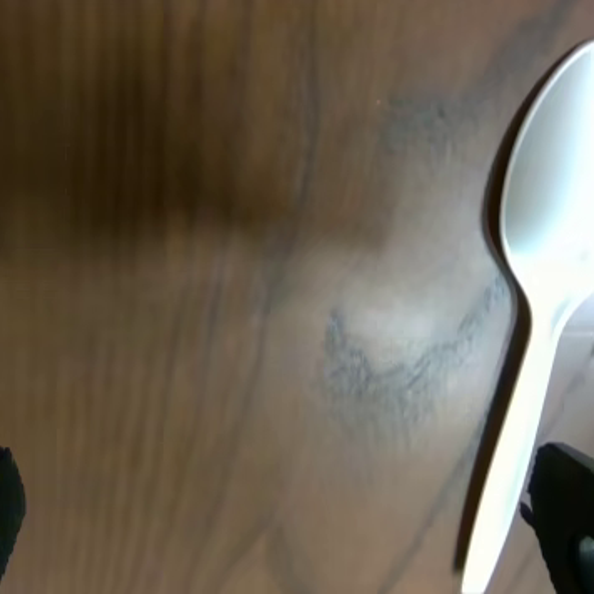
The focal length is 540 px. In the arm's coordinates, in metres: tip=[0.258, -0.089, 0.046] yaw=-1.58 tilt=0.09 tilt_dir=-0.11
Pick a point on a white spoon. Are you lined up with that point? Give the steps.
White spoon: pixel (579, 179)
Spot straight below the gripper: (264, 341)
Error right in the image ≈ 0.079 m
Error up in the image ≈ 0.047 m
Image right, in the arm's axes = (cos(yaw), sin(yaw)) = (cos(-1.58), sin(-1.58)) = (-0.009, -1.000)
Image up, in the arm's axes = (-sin(yaw), cos(yaw)) = (1.000, -0.009)
Move = error right * image right + error up * image up = 0.079 * (-0.009, -1.000) + 0.047 * (1.000, -0.009) = (0.046, -0.079) m
New position = tip + move = (0.258, -0.089) + (0.046, -0.079) = (0.304, -0.168) m
Length of the move = sqrt(0.046^2 + (-0.079)^2) = 0.091 m
Lined up (within 0.02 m)? 0.091 >= 0.02, so no
